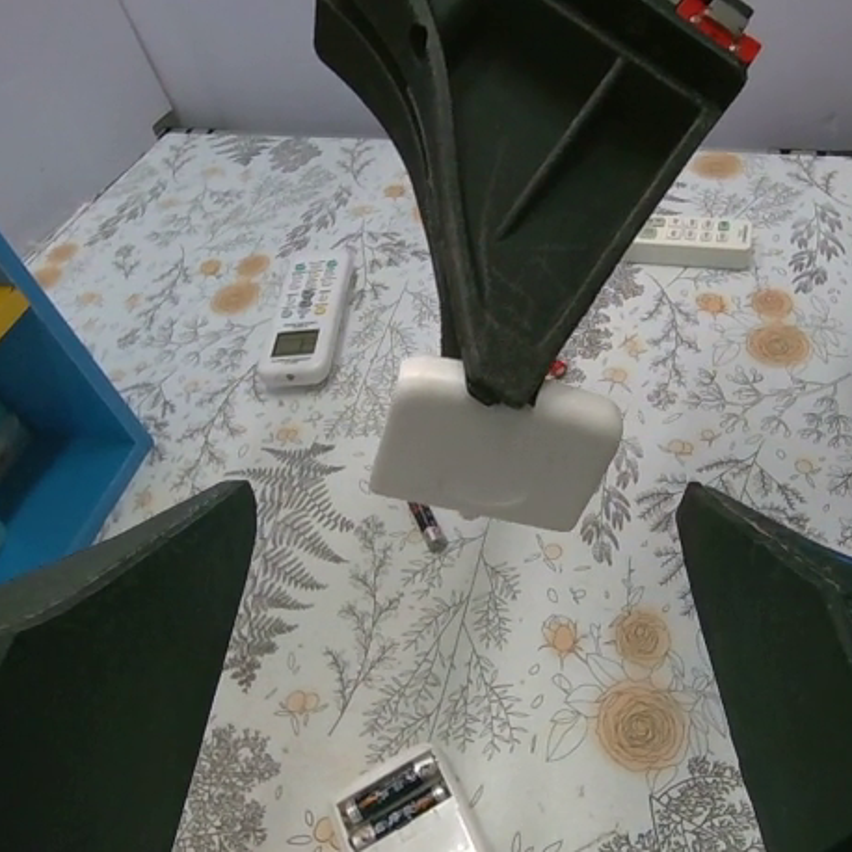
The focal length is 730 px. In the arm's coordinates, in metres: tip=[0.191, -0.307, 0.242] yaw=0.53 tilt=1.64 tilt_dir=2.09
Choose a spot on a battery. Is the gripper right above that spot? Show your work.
Battery: at (400, 785)
Where the gripper would land: (540, 811)
Offset right in the image ≈ -0.058 m
Offset up in the image ≈ 0.008 m
Image right, in the arm's axes = (cos(yaw), sin(yaw)) = (cos(0.53), sin(0.53)) = (0.863, 0.506)
Image up, in the arm's axes = (-sin(yaw), cos(yaw)) = (-0.506, 0.863)
Move = offset right × image right + offset up × image up = -0.058 × (0.863, 0.506) + 0.008 × (-0.506, 0.863) = (-0.054, -0.022) m
Goal = tip + move = (0.191, -0.307) + (-0.054, -0.022) = (0.137, -0.329) m
Distance to move = √((-0.054)² + (-0.022)²) = 0.058 m
Lined up (within 0.02 m)? 0.058 ≥ 0.02, so no
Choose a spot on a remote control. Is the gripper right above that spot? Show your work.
Remote control: at (306, 339)
Where the gripper would land: (540, 811)
Offset right in the image ≈ -0.140 m
Offset up in the image ≈ 0.291 m
Image right, in the arm's axes = (cos(yaw), sin(yaw)) = (cos(0.53), sin(0.53)) = (0.863, 0.506)
Image up, in the arm's axes = (-sin(yaw), cos(yaw)) = (-0.506, 0.863)
Move = offset right × image right + offset up × image up = -0.140 × (0.863, 0.506) + 0.291 × (-0.506, 0.863) = (-0.268, 0.180) m
Goal = tip + move = (0.191, -0.307) + (-0.268, 0.180) = (-0.077, -0.127) m
Distance to move = √((-0.268)² + 0.180²) = 0.323 m
Lined up (within 0.02 m)? 0.323 ≥ 0.02, so no
